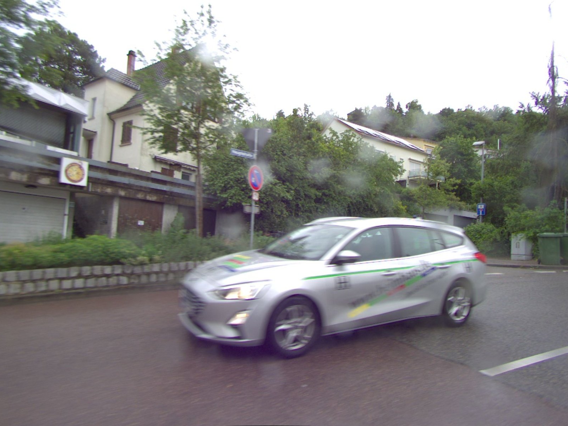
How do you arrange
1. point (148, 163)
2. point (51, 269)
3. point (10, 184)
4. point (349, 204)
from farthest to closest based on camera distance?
point (349, 204), point (148, 163), point (10, 184), point (51, 269)

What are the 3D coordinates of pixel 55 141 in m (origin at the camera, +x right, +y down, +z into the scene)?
(-10.74, -3.24, 16.06)

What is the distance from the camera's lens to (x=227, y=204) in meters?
22.5

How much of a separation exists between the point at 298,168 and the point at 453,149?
39.7m

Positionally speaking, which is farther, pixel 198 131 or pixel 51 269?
pixel 198 131

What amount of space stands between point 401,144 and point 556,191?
35.2m

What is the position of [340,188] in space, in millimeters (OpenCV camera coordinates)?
(4254, -1780, 26628)

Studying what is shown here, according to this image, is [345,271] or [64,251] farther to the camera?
[64,251]

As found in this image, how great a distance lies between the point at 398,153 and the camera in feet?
165

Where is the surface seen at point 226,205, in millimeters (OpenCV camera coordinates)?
(-3752, -472, 22531)

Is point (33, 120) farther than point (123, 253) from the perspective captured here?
Yes

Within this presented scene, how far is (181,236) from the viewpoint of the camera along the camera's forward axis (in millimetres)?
7549

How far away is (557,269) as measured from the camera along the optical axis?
419 inches

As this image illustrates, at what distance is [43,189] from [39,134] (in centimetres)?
262

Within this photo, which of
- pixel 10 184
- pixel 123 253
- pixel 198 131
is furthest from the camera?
pixel 10 184

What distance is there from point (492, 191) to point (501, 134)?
17664 mm

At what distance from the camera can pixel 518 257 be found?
1376 cm

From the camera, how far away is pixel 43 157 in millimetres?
13865

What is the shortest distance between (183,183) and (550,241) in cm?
1690

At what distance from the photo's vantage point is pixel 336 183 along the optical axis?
28767mm

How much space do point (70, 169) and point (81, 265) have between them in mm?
10557

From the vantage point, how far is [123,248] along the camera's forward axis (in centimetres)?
632

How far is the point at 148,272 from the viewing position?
638cm
